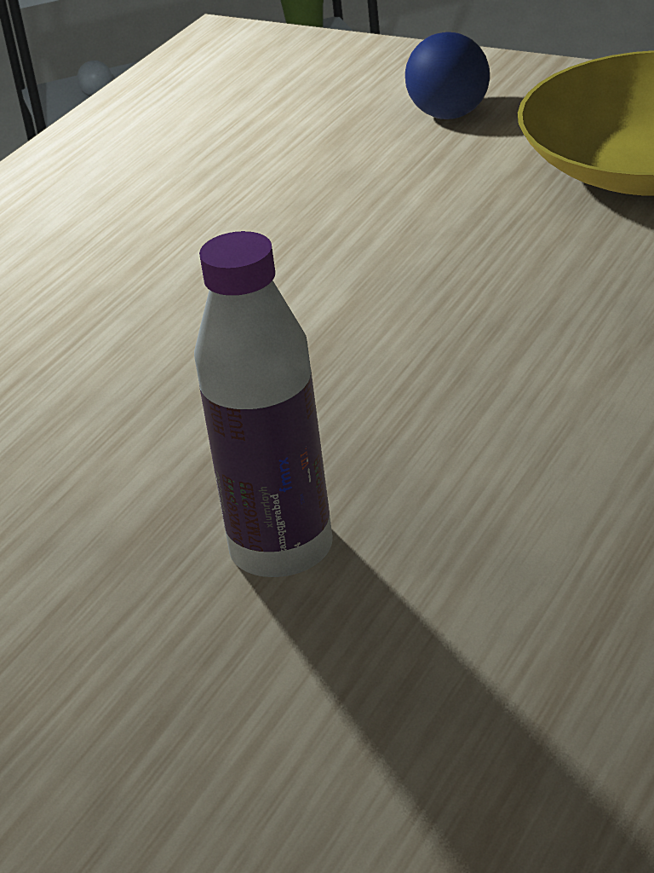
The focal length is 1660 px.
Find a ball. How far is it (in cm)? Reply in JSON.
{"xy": [447, 75], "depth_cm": 107.9}
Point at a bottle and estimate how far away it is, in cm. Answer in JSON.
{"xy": [260, 412], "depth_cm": 70.0}
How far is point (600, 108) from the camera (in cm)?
107.8
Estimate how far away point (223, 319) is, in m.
0.686
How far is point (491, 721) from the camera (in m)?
0.668
